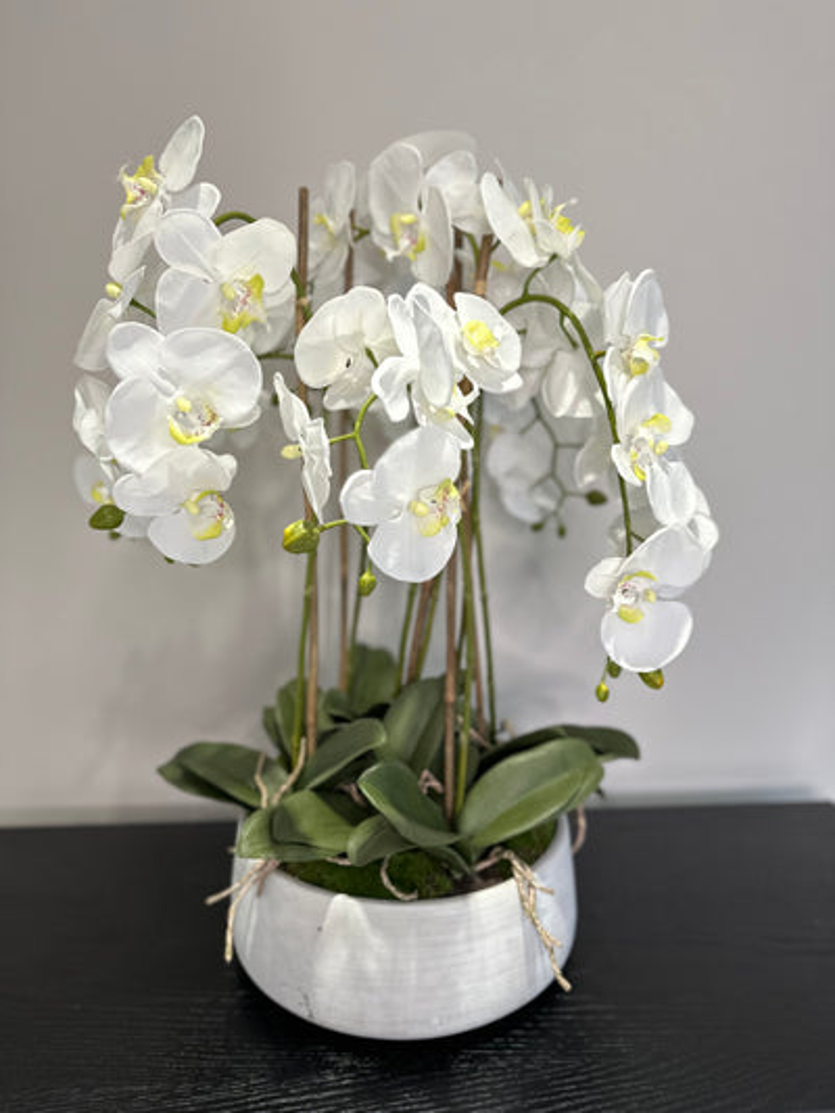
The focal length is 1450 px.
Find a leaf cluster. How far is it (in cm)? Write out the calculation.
Location: (389, 779)
Edge pixels: (168, 779), (635, 754)
Size in the image = √((635 - 168)² + (779 - 754)²) = 468 px
True size ≈ 35.5 cm
Distance from the camera = focal length × true size / size in the image = 1450 × 35.5 / 468 = 110.0 cm
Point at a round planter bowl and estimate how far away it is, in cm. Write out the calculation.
Location: (406, 953)
Edge pixels: (239, 957), (573, 940)
Size in the image = √((573 - 239)² + (957 - 940)²) = 334 px
True size ≈ 24.1 cm
Distance from the camera = focal length × true size / size in the image = 1450 × 24.1 / 334 = 104.6 cm
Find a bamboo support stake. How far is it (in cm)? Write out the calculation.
Location: (314, 558)
Edge pixels: (301, 186), (314, 750)
Size in the image = √((314 - 301)² + (750 - 186)²) = 564 px
True size ≈ 41.6 cm
Distance from the camera = focal length × true size / size in the image = 1450 × 41.6 / 564 = 107.0 cm
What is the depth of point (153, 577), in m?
1.358
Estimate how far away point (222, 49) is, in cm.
125.8
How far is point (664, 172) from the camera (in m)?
1.303
